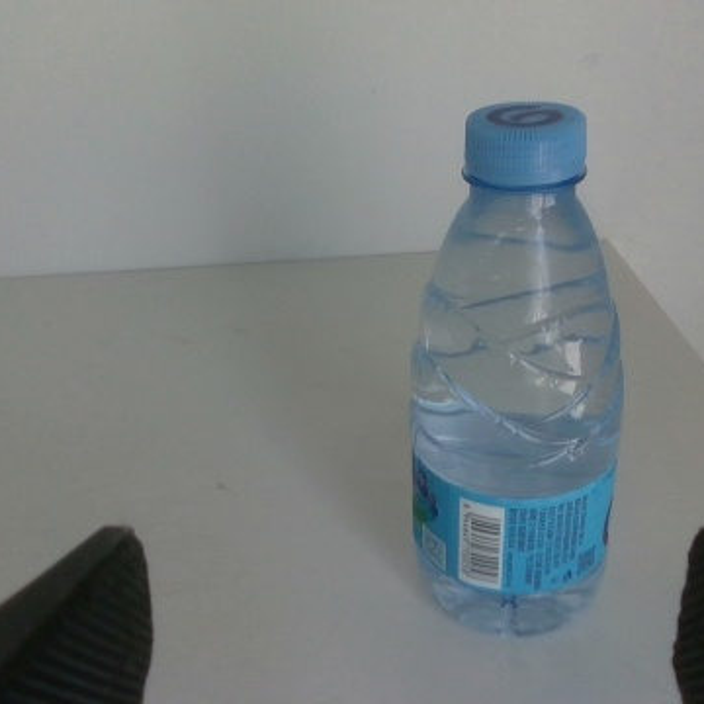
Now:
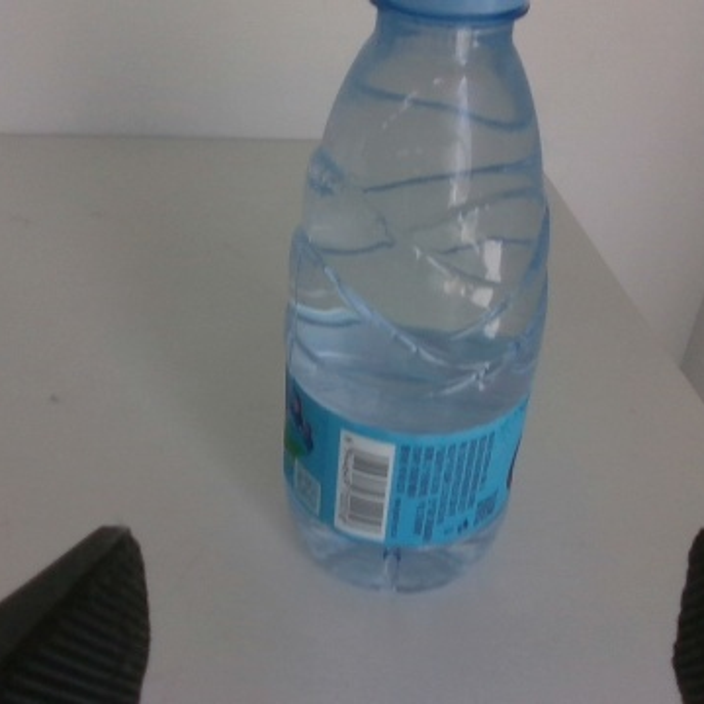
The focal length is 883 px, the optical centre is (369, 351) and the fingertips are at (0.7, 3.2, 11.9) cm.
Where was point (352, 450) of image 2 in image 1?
[470, 514]
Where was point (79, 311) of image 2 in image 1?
[232, 412]
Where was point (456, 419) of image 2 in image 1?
[554, 485]
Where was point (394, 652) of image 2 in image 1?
[515, 687]
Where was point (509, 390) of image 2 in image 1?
[597, 460]
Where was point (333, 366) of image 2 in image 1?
[450, 447]
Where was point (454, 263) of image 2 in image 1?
[541, 363]
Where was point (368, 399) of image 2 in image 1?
[480, 473]
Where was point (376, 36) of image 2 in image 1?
[470, 201]
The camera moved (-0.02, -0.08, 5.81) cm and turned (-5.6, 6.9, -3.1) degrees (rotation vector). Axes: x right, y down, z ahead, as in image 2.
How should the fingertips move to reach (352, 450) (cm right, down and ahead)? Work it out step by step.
Match in image 1: (470, 514)
Lens distortion: small, but the shift is too small to rely on once the turn is undone
Depth by eye ≈ 21.6 cm
Right of the camera = (x - centre x) * depth / focal length = (352 - 369) * 21.6 / 883 = -0.4 cm
Down from the camera = (y - centre y) * depth / focal length = (450 - 351) * 21.6 / 883 = 2.4 cm
From the fingertips = (right, down, depth) - fingertips = (-0.4, 2.4, 21.6) - (0.7, 3.2, 11.9) = (-1.1, -0.8, 9.7) cm
Between the fingers? no
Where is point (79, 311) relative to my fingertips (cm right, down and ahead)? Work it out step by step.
Match in image 1: (232, 412)
Lens distortion: small
Corrected for the turn = (232, 412) rotated by (5.6, -6.9, 3.1) degrees = (120, 315)
Disparity in x = 120 - 79 = 41 px
Pixels from centre = 120 - 369 = -249 px
Depth = (focal length * move right - pixels from centre * move ahead) / disparity = (883 * (-0.02) - (-249) * 5.81) / 41 = (-17.66 - (-1446.69)) / 41 = 1429.03 / 41 = 34.9 cm
Right of the camera = (x - centre x) * depth / focal length = (79 - 369) * 34.9 / 883 = -11.5 cm
Down from the camera = (y - centre y) * depth / focal length = (311 - 351) * 34.9 / 883 = -1.6 cm
From the fingertips = (right, down, depth) - fingertips = (-11.5, -1.6, 34.9) - (0.7, 3.2, 11.9) = (-12.2, -4.8, 23.0) cm
Between the fingers? no
